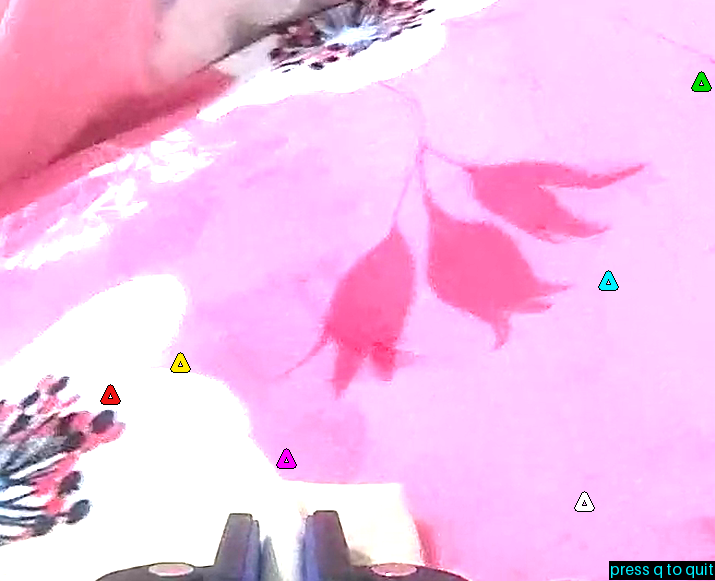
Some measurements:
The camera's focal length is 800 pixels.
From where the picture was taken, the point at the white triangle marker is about 7 in away.
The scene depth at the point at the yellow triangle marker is 12 in.
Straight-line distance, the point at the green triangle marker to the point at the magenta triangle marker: 10 in.
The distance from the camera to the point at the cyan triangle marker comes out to 10 in.
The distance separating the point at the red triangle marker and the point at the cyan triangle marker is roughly 7 in.
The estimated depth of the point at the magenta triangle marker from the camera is 9 in.
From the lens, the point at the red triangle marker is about 12 in away.
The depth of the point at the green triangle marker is 13 in.
